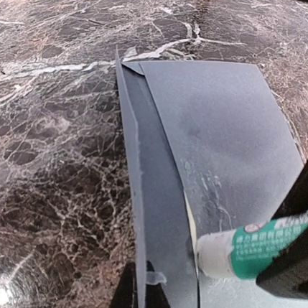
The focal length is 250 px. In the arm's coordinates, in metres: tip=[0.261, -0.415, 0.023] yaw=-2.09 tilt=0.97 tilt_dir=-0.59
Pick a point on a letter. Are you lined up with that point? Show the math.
Letter: at (190, 219)
Spot straight below the gripper: (137, 272)
Gap right in the picture ≈ 0.026 m
Gap up in the picture ≈ 0.024 m
Picture right, in the arm's axes = (cos(yaw), sin(yaw)) = (cos(-2.09), sin(-2.09)) = (-0.496, -0.868)
Picture up, in the arm's axes = (-sin(yaw), cos(yaw)) = (0.868, -0.496)
Move = gap right × picture right + gap up × picture up = 0.026 × (-0.496, -0.868) + 0.024 × (0.868, -0.496) = (0.008, -0.034) m
Target = tip + move = (0.261, -0.415) + (0.008, -0.034) = (0.269, -0.449) m
Distance to move = √(0.008² + (-0.034)²) = 0.035 m
Lined up (within 0.02 m)? 0.035 ≥ 0.02, so no
